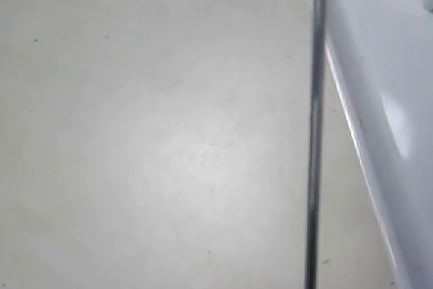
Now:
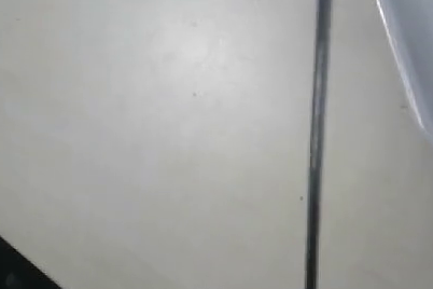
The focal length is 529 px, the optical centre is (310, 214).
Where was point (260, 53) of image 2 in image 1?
[267, 222]
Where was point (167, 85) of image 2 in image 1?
[182, 242]
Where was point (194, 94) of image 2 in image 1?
[206, 252]
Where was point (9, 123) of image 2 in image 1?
[28, 262]
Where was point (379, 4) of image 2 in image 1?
[371, 196]
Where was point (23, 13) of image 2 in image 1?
[51, 163]
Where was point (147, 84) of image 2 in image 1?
[163, 239]
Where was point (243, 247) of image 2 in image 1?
out of view
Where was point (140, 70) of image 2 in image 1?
[158, 226]
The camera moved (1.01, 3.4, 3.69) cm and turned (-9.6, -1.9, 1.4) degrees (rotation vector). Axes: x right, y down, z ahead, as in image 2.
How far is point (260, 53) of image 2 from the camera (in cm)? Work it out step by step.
Same point in image 1: (267, 222)
Lens distortion: small
Without the rotation = (267, 222) rotated by (9.6, 1.9, -1.4) degrees = (283, 134)
Shift in y = 134 − 53 = 81 px
Pixels from centre = 134 − 214 = -80 px
Depth = (focal length × move down − pixels from centre × move ahead) ÷ shift = (529 × 3.4 − (-80) × 3.69) ÷ 81 = (1798.6 − (-295.2)) ÷ 81 = 2093.8 ÷ 81 = 25.8 cm
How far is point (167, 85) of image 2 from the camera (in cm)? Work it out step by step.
Same point in image 1: (182, 242)
Lens distortion: small
Without the rotation = (182, 242) rotated by (9.6, 1.9, -1.4) degrees = (200, 156)
Shift in y = 156 − 85 = 71 px
Pixels from centre = 156 − 214 = -58 px
Depth = (focal length × move down − pixels from centre × move ahead) ÷ shift = (529 × 3.4 − (-58) × 3.69) ÷ 71 = (1798.6 − (-214.02)) ÷ 71 = 2012.62 ÷ 71 = 28.3 cm
